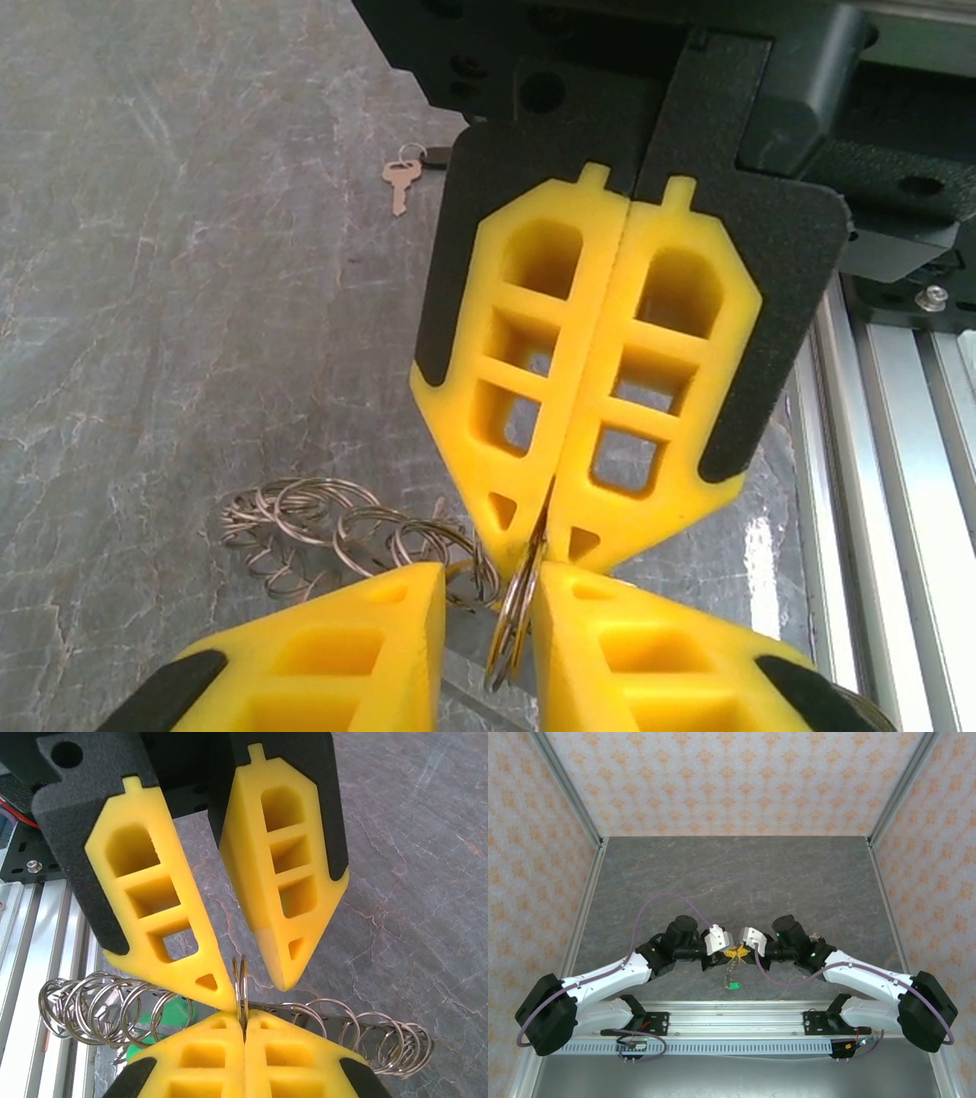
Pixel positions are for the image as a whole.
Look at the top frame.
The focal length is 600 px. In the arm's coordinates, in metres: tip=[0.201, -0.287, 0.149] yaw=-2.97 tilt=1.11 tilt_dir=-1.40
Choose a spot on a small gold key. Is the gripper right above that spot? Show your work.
Small gold key: at (401, 179)
Going straight down, the gripper lands at: (495, 717)
Offset right in the picture: about -0.056 m
Offset up in the picture: about 0.298 m
Picture right, in the arm's axes = (cos(yaw), sin(yaw)) = (cos(-2.97), sin(-2.97)) = (-0.985, -0.171)
Picture up, in the arm's axes = (-sin(yaw), cos(yaw)) = (0.171, -0.985)
Move = offset right * picture right + offset up * picture up = -0.056 * (-0.985, -0.171) + 0.298 * (0.171, -0.985) = (0.106, -0.284) m
Target = tip + move = (0.201, -0.287) + (0.106, -0.284) = (0.307, -0.571) m
Length of the move = sqrt(0.106^2 + (-0.284)^2) = 0.303 m
Lined up (within 0.02 m)? 0.303 >= 0.02, so no
